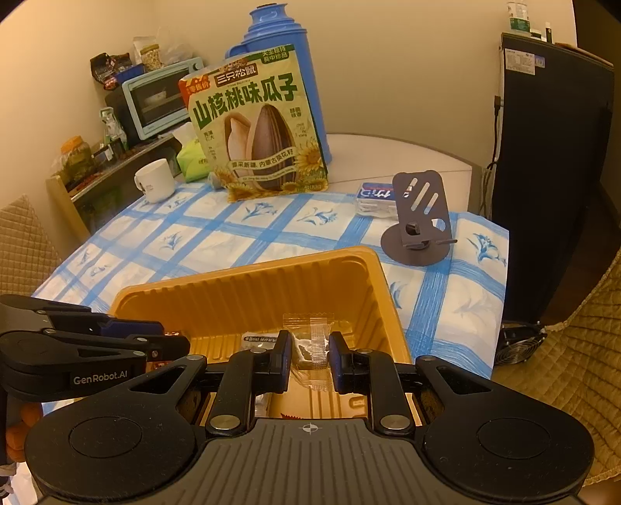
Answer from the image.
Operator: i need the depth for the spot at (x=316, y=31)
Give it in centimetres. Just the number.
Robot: 82.8
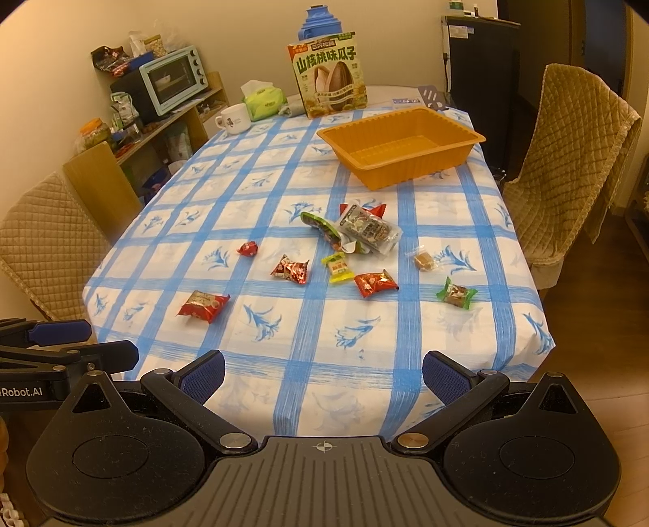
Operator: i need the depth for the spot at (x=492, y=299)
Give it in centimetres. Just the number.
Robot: 33.5
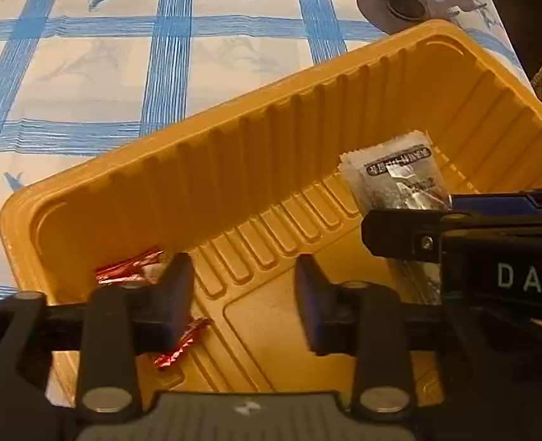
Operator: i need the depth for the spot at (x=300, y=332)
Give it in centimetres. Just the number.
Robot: 23.2
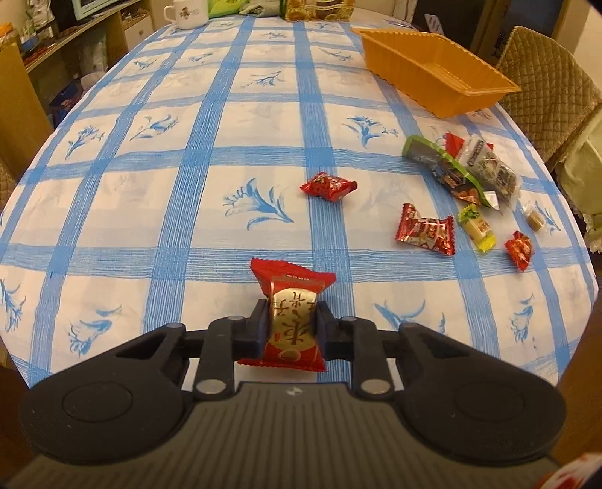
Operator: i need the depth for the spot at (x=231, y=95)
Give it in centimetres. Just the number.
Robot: 32.1
